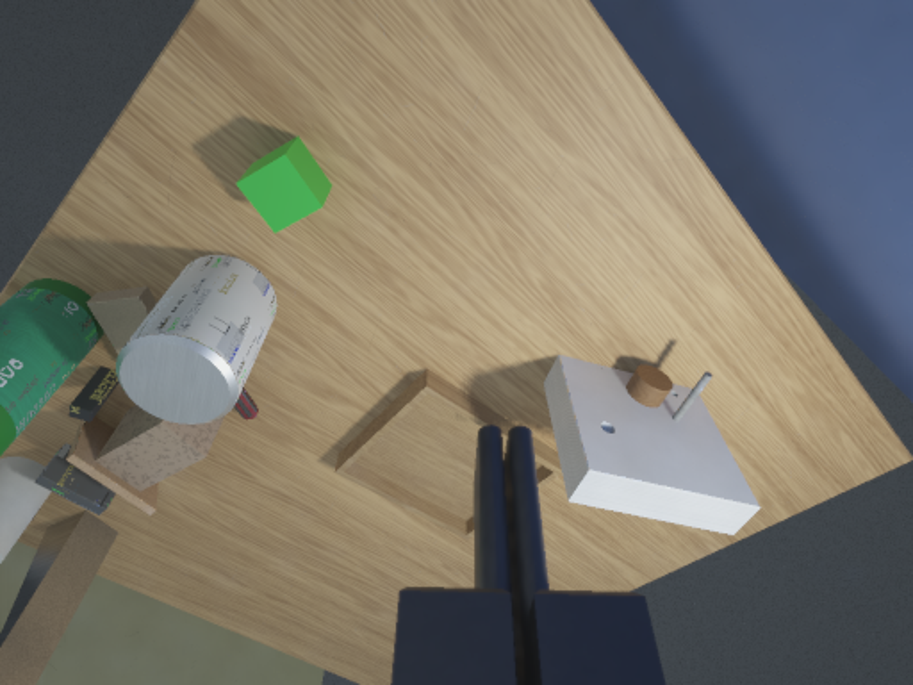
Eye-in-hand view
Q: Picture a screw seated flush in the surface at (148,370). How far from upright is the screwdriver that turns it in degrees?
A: 0
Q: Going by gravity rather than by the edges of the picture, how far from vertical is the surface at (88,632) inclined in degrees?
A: 0
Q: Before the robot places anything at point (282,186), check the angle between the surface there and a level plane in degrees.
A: 0
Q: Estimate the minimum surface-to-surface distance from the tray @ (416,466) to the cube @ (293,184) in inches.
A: 6.8
